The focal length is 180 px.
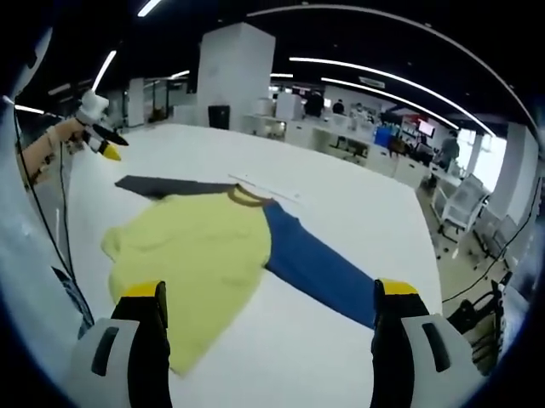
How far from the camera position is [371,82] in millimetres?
4298

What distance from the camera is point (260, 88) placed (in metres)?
2.94

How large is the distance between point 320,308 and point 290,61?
6552 millimetres

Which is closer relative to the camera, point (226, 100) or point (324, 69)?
point (226, 100)

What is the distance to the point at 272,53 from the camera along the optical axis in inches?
107.30

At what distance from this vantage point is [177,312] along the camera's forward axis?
0.681 ft

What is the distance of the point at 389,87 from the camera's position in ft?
13.47

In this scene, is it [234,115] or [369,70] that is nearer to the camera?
[234,115]

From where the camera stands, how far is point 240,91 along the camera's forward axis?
264.1 cm

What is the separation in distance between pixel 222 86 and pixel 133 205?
3012 mm

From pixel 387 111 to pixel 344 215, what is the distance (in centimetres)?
635.4

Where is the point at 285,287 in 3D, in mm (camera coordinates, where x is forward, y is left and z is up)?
(280, -27, -141)

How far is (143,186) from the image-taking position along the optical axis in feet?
1.63

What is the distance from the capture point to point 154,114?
500.7cm

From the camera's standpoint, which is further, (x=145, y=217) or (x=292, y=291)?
(x=145, y=217)

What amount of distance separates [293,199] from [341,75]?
6611 millimetres

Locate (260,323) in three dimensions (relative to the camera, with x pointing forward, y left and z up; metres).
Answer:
(0.220, 0.014, -0.174)

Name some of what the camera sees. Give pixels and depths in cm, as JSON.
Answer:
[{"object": "collar", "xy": [246, 195], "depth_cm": 50.8}]
